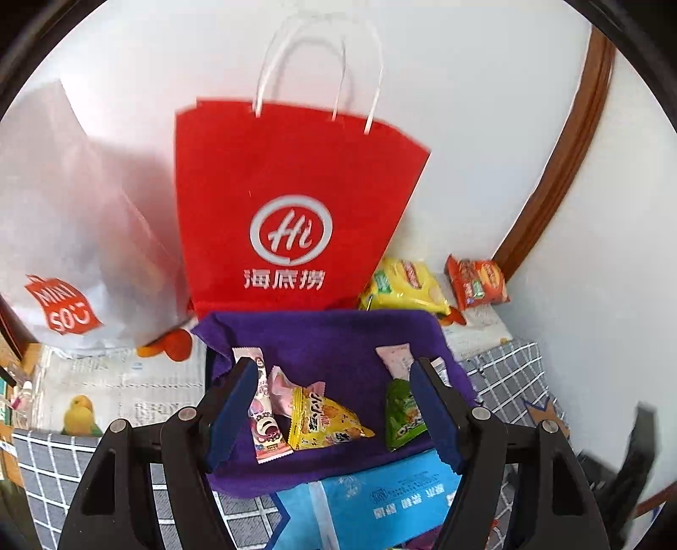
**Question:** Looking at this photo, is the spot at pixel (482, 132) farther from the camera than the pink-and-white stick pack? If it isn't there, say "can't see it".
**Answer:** Yes

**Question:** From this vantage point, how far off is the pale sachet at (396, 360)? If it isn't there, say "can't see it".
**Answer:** From where the picture was taken, the pale sachet at (396, 360) is about 34.3 centimetres away.

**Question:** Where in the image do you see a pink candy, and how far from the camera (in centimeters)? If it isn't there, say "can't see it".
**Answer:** (282, 389), 26.1 centimetres

